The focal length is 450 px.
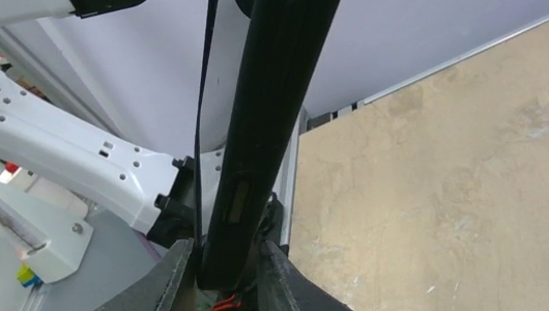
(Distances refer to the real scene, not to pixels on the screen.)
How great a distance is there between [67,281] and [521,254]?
2.232ft

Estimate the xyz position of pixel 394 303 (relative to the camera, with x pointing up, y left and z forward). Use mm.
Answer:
(-124, -99, 377)

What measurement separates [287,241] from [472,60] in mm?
293

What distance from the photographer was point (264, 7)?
72mm

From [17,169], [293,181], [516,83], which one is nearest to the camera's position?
[516,83]

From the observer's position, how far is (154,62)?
677 mm

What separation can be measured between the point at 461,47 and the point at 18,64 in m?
0.607

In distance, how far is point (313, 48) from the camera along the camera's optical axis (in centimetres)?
7.6

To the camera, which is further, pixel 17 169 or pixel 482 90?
pixel 17 169

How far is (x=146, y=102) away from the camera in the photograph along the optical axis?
0.733 metres

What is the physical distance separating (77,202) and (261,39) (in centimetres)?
88.0

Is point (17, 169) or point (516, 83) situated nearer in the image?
point (516, 83)

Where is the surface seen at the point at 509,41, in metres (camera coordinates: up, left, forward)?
(0.122, -0.254, 0.527)

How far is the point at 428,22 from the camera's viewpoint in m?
0.588

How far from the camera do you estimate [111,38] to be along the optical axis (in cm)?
66.9

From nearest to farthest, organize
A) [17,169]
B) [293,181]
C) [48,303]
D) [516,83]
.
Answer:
[516,83], [293,181], [48,303], [17,169]

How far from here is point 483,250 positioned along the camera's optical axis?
14.46 inches

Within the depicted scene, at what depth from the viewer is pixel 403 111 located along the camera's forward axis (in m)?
0.549

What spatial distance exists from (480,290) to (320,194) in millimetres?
217

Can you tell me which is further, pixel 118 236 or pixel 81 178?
pixel 118 236

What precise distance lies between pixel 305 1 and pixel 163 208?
33.7 centimetres

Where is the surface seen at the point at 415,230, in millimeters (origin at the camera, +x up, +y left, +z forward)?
(-69, -127, 417)

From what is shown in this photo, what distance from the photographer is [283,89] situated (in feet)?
0.268
